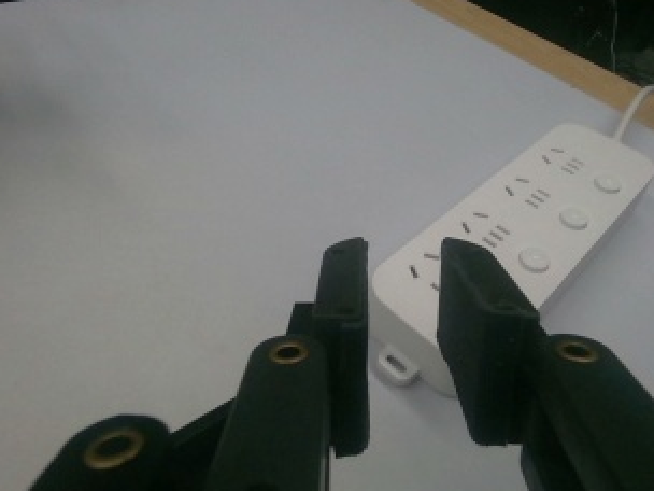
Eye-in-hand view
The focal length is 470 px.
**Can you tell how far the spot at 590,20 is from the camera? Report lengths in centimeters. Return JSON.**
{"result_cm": 144.2}

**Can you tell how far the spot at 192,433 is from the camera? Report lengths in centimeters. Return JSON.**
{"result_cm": 6.7}

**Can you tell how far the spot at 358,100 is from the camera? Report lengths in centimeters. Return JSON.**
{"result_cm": 36.0}

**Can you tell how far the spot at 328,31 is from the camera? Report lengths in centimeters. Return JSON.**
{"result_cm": 43.8}

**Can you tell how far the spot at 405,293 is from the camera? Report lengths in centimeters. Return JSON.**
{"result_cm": 20.1}

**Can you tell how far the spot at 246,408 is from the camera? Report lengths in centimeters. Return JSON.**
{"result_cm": 6.1}

